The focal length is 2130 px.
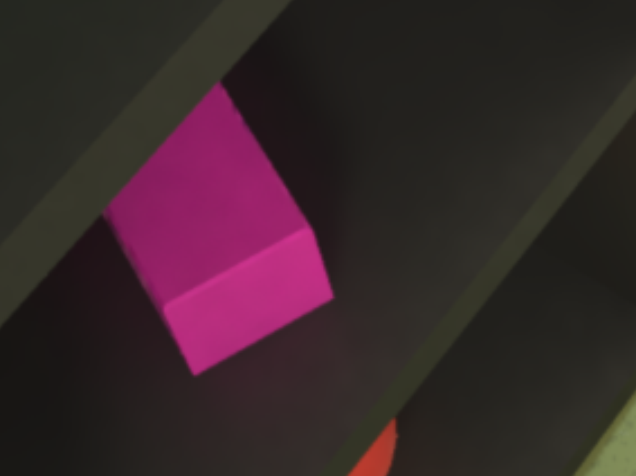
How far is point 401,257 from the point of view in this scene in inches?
20.51

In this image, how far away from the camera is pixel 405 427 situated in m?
0.695

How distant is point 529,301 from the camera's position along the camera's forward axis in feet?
2.325

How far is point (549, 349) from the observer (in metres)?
0.700

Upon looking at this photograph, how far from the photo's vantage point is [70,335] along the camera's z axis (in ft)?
1.720

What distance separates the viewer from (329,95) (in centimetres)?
54.5
